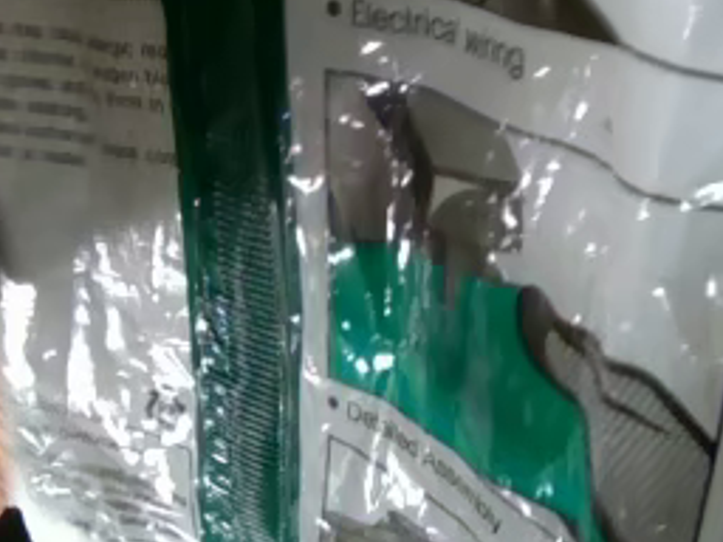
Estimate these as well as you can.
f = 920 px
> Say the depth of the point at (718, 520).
0.078 metres.
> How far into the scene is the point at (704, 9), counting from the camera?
0.062 metres.
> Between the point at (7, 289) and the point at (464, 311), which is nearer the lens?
The point at (464, 311).
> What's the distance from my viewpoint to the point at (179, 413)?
0.126 metres.
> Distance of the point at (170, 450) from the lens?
0.130 metres.
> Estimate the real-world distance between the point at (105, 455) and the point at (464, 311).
0.076 metres.
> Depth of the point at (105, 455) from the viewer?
0.139 metres.
